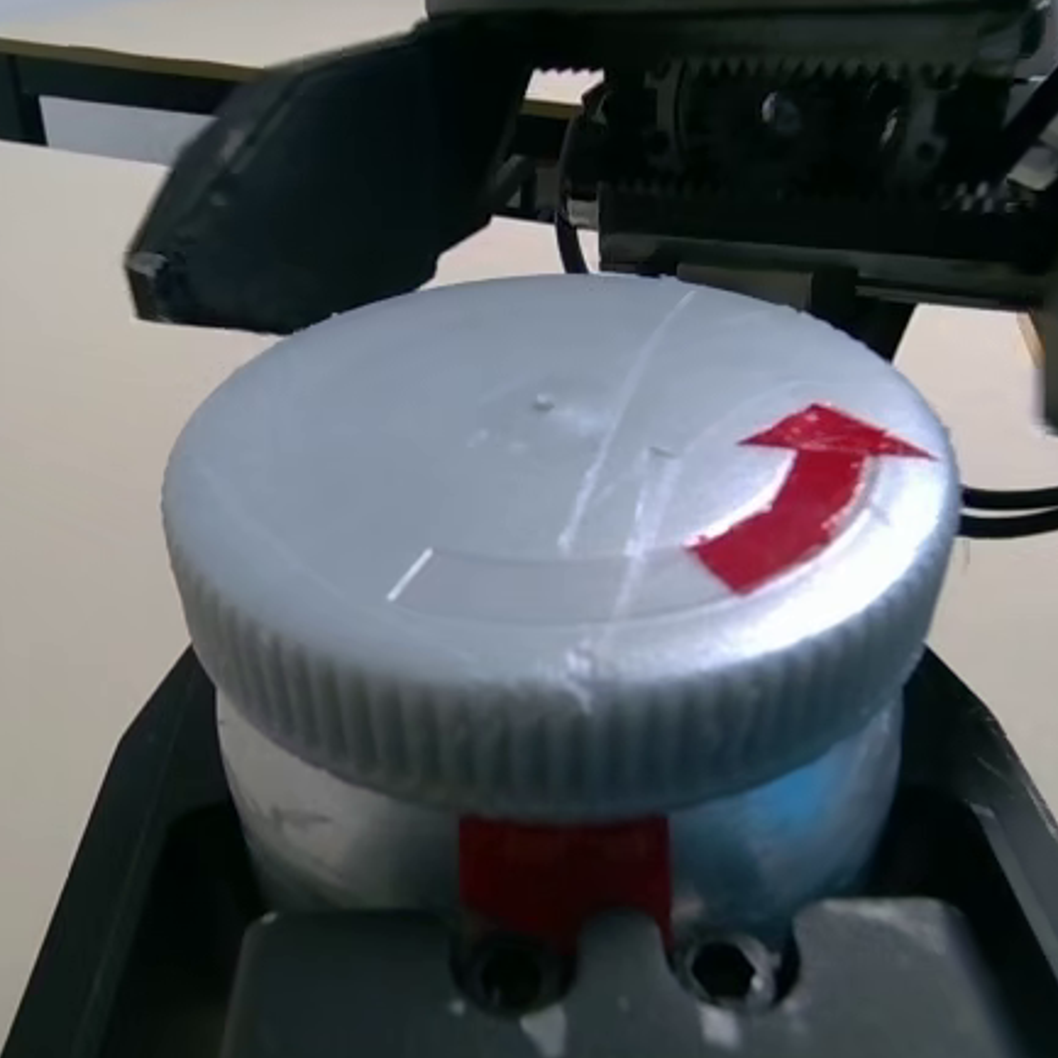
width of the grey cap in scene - 6 centimeters
